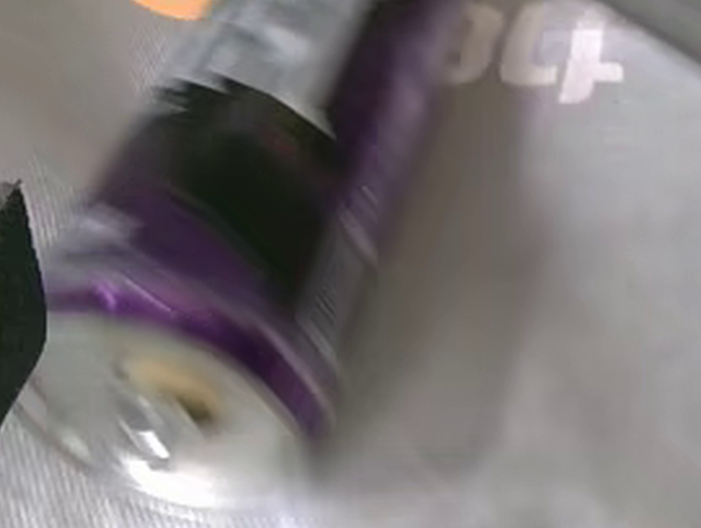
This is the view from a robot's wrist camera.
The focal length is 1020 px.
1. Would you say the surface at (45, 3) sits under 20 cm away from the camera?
Nope
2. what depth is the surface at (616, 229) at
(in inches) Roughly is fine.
10 in, roughly.
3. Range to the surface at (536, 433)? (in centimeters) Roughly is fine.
Estimated at 25 cm.
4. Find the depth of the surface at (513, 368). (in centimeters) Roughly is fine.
The depth is 26 cm.
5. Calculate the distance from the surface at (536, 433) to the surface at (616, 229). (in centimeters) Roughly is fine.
Around 6 cm, point to point.
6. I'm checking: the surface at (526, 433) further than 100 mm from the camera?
Yep
